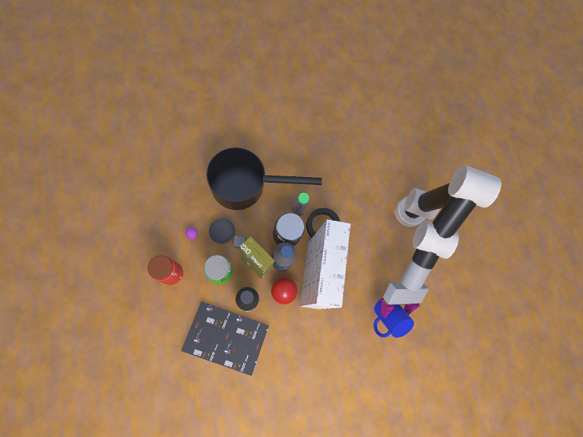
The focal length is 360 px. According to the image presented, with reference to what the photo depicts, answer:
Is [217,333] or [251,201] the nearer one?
[217,333]

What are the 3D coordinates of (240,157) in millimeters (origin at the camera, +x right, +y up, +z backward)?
(-161, 191, -1134)

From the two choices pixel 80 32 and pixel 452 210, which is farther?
pixel 80 32

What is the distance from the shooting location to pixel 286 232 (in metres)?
1.007

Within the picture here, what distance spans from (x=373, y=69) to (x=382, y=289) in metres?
0.785

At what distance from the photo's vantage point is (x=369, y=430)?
3.294 feet

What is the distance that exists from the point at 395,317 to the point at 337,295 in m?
0.244

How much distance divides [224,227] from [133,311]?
34.6cm

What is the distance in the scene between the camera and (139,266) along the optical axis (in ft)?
3.443

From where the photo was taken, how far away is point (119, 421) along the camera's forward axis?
0.945 metres

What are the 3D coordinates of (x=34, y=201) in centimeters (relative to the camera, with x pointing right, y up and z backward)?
(-75.6, 5.0, -106.4)

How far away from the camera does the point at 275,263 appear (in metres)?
1.005

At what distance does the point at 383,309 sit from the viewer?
95.9cm

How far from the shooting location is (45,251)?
103.2 cm

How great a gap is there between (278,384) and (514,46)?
59.40 inches

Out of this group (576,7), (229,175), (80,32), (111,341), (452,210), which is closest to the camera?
(452,210)

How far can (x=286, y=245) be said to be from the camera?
0.982 meters
